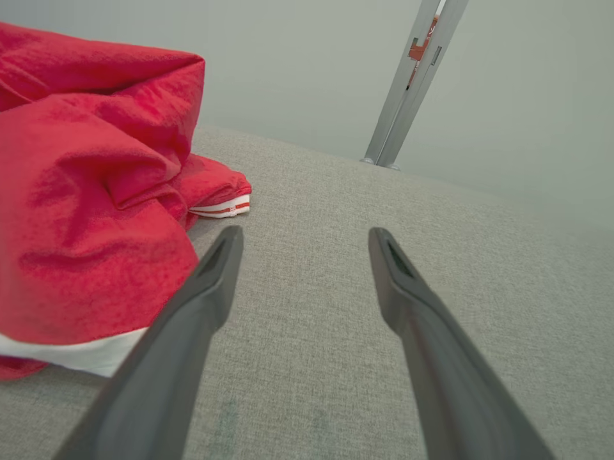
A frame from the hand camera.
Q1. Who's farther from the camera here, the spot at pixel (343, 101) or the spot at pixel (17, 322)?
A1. spot at pixel (343, 101)

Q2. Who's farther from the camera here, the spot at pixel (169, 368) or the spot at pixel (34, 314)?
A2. spot at pixel (34, 314)

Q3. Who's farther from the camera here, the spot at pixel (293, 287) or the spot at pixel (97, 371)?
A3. spot at pixel (293, 287)

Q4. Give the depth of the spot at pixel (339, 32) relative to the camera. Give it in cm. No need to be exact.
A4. 59

